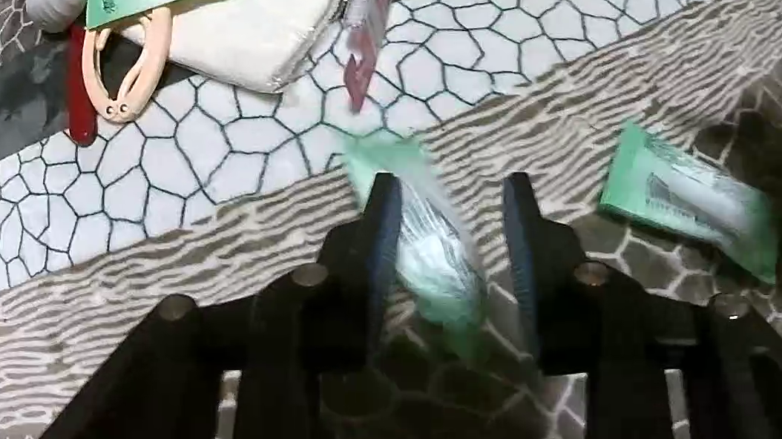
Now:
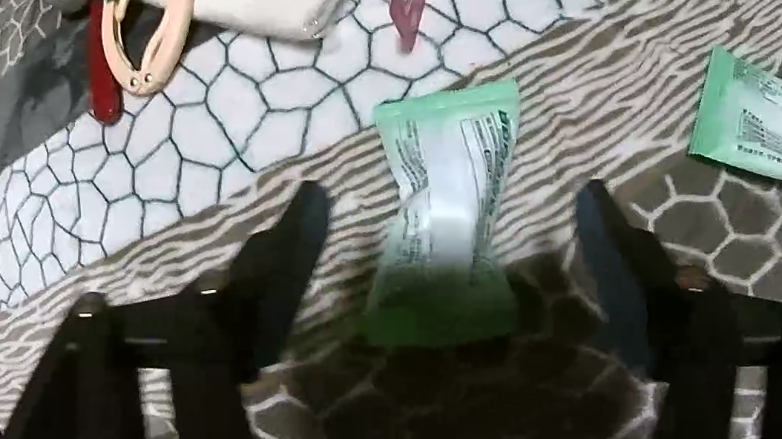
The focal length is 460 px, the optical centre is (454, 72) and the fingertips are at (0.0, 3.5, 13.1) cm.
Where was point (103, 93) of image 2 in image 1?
[79, 116]
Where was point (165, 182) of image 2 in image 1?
[132, 204]
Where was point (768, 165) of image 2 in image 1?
[673, 221]
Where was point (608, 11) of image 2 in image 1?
[535, 88]
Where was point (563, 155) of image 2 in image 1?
[484, 211]
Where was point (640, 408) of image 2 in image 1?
[546, 432]
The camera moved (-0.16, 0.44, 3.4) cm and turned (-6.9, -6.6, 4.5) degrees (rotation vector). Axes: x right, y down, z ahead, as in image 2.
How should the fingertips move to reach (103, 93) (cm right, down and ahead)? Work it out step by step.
Match in image 1: (79, 116)
Lens distortion: too large to triangulate
Estimated depth ≈ 21.2 cm
Right of the camera ≈ -20.6 cm
Down from the camera ≈ 1.2 cm
From the fingertips = (right, down, depth) - fingertips = (-20.6, 1.2, 21.2) - (0.0, 3.5, 13.1) = (-20.6, -2.3, 8.1) cm
Would closing now pinch that exact spot? no
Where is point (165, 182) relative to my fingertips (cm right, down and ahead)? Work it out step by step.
Match in image 1: (132, 204)
Lens distortion: too large to triangulate
Estimated depth ≈ 19.6 cm
Right of the camera ≈ -14.7 cm
Down from the camera ≈ 5.6 cm
From the fingertips = (right, down, depth) - fingertips = (-14.7, 5.6, 19.6) - (0.0, 3.5, 13.1) = (-14.7, 2.1, 6.5) cm
Would closing now pinch that exact spot? no
